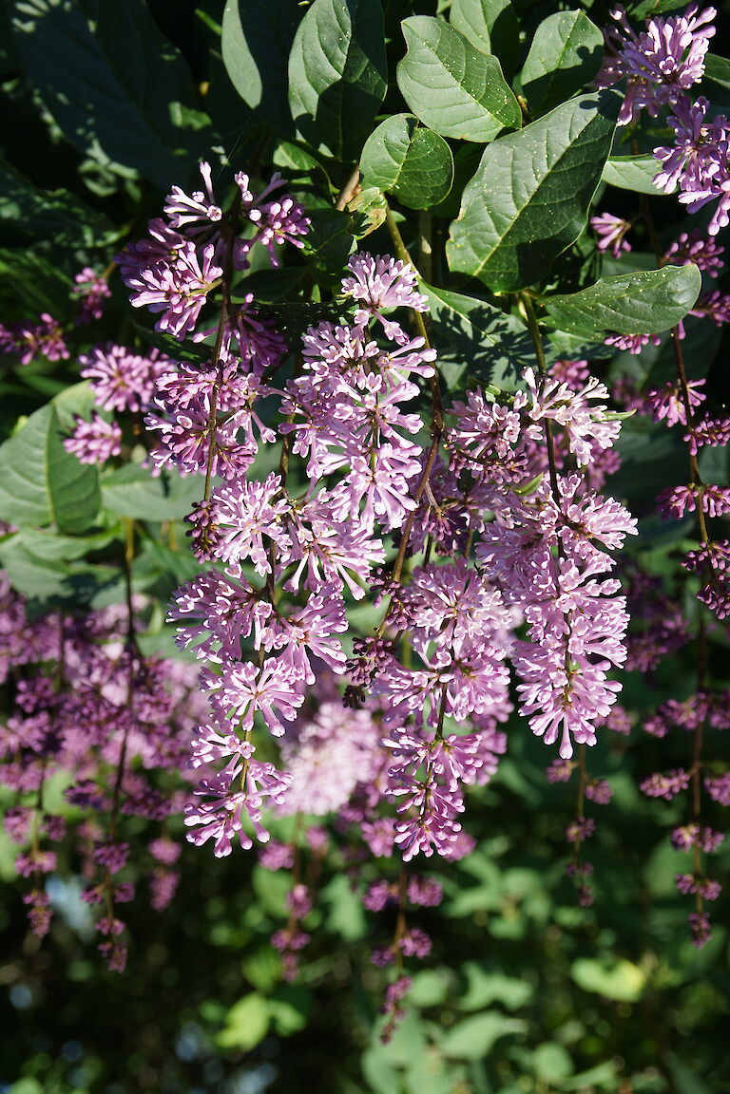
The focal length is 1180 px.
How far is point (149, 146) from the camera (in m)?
0.579
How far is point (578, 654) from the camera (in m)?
0.434
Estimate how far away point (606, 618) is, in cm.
43.1
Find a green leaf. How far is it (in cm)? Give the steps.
Location: (532, 195)
Endpoints: (472, 275), (608, 92)
Apparent size = √((608 - 472)² + (275 - 92)²) = 228 px
True size ≈ 9.0 cm
Distance from the camera = focal length × true size / apparent size = 1180 × 9.0 / 228 = 46.6 cm
